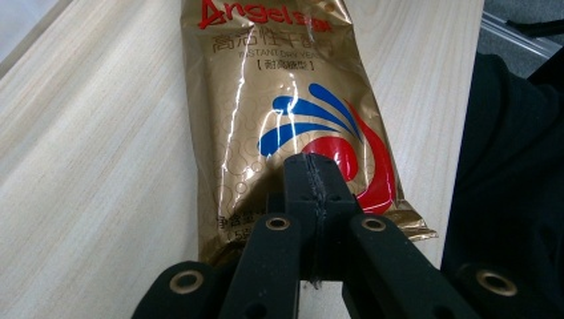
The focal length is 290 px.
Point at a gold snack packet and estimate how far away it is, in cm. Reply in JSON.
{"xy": [282, 103], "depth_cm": 10.0}
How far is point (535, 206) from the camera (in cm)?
19.2
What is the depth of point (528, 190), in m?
0.20
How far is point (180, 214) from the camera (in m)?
0.12
